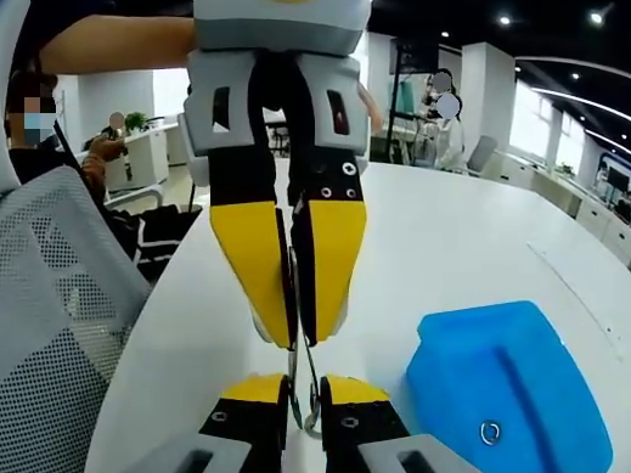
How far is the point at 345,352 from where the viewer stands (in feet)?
0.582

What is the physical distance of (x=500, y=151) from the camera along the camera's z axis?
3.014 metres

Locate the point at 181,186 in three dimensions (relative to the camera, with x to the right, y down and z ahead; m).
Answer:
(-1.590, -0.628, 2.751)

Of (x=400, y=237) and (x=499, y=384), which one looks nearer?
(x=499, y=384)

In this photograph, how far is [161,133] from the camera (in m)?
2.817

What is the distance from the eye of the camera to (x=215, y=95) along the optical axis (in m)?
0.086

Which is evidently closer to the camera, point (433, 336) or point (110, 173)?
point (433, 336)

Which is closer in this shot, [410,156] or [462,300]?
[462,300]

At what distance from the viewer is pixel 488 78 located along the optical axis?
2737mm

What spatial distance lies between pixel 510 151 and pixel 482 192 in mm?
4327

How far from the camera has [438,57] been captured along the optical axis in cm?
130.9

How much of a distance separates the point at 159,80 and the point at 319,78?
16.879 feet

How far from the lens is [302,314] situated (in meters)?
0.083

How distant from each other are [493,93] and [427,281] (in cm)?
441.4

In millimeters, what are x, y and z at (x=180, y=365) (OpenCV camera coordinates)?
(-99, 93, 152)

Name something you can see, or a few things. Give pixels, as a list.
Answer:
- tweezers (296,390)
- chair (27,365)

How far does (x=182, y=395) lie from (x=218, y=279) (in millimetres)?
129

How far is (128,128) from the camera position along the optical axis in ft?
8.592
